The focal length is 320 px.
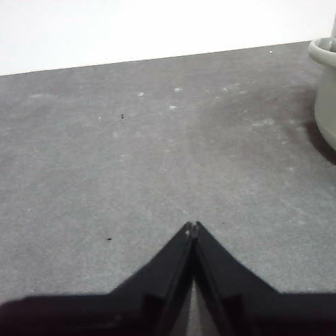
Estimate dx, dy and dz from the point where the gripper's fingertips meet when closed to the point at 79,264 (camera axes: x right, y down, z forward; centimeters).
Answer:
(-8.0, 4.7, 13.8)

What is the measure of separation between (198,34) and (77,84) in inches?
11.34

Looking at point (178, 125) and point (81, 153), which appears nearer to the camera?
point (81, 153)

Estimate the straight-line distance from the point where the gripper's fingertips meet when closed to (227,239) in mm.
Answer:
148

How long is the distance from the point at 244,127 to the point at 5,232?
0.295 meters

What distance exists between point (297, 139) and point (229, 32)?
427 mm

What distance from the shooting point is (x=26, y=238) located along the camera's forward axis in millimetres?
292

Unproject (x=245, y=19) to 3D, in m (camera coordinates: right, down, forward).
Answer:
(0.171, -0.329, 0.694)

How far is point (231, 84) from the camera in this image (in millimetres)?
548

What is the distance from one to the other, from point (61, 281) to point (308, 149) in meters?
0.287

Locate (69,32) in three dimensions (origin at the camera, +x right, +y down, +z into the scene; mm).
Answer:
(-204, -284, 685)

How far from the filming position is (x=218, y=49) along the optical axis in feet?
2.384

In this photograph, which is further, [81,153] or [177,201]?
[81,153]

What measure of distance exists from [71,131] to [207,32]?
416 mm

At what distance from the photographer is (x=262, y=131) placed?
1.318 feet

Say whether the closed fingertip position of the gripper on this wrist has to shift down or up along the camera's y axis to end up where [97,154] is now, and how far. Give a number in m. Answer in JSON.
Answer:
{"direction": "up", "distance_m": 0.047}

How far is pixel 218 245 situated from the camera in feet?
0.349

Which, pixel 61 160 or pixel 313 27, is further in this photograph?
pixel 313 27

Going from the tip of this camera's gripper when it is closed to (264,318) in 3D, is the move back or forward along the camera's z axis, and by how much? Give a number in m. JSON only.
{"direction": "back", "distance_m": 0.072}

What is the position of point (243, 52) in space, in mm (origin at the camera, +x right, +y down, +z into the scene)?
(166, -256, 694)

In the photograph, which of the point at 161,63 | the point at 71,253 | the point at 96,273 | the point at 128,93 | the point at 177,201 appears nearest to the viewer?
the point at 96,273

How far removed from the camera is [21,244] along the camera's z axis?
287mm

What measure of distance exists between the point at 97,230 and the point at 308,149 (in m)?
0.248

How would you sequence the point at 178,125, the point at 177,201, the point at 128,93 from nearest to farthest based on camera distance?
the point at 177,201 → the point at 178,125 → the point at 128,93

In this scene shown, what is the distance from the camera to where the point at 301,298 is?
0.054 meters

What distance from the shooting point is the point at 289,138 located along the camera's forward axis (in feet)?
1.252

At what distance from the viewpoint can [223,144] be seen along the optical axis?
38.6 centimetres
